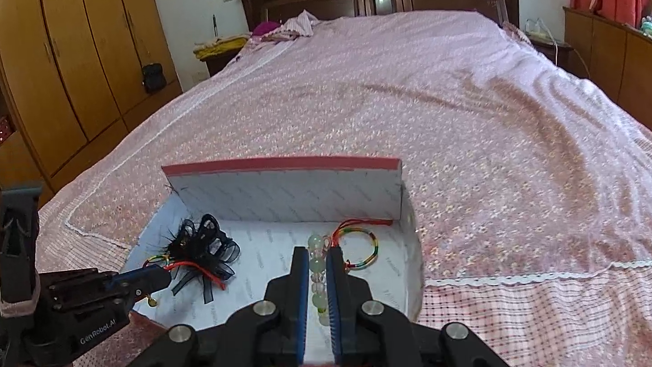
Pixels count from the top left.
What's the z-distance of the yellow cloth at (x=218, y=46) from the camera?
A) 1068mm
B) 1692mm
B)
